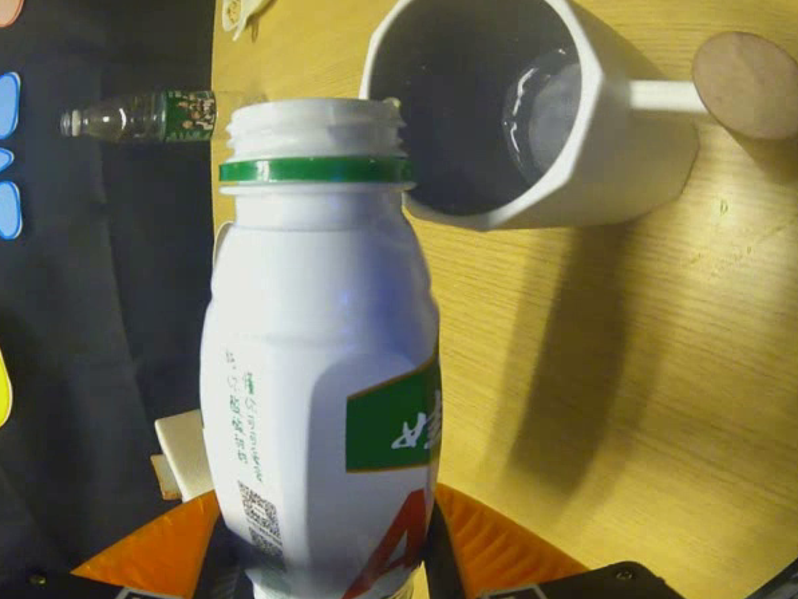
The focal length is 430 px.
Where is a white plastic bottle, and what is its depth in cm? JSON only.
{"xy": [322, 395], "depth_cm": 7.5}
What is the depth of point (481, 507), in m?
0.12
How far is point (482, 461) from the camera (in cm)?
23.1
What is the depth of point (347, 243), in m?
0.08
